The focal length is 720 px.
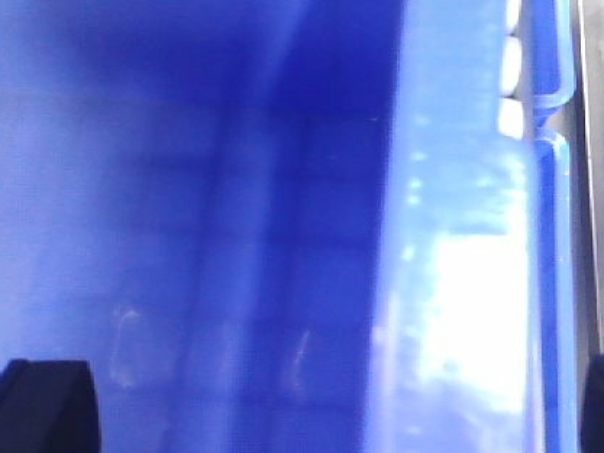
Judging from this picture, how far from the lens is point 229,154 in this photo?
11.91 inches

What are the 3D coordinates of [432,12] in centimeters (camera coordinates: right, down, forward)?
(2.4, -3.9, 12.9)

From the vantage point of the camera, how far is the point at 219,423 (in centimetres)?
26.3

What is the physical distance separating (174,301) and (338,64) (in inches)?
4.36

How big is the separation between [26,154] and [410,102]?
0.744 ft

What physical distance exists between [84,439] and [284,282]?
16.9cm

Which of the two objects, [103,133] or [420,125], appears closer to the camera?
[420,125]

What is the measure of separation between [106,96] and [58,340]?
0.104m

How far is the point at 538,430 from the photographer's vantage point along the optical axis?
101 millimetres

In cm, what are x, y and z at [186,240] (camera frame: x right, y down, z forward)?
(-4.6, 0.6, 28.9)

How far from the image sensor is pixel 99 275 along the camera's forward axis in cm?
28.5

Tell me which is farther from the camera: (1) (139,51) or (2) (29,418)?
(1) (139,51)

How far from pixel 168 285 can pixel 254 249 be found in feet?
0.118

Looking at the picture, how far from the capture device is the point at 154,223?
0.292 meters

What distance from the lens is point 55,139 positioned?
307 millimetres

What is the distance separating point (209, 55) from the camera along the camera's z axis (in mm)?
277

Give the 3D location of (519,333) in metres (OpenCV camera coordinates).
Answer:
(0.032, 0.016, 0.105)

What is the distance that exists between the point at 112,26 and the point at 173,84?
0.118 feet

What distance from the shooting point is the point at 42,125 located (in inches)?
12.20

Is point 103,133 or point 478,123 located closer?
point 478,123

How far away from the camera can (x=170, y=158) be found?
30.3cm
